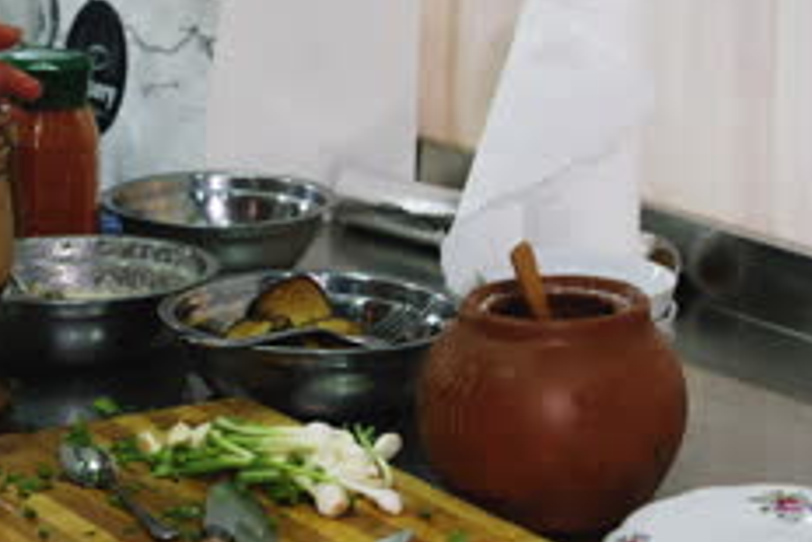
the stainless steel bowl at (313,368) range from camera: 229 cm
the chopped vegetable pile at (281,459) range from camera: 214 cm
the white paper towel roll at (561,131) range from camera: 246 cm
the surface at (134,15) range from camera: 300 cm
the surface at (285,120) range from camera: 296 cm
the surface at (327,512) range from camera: 210 cm
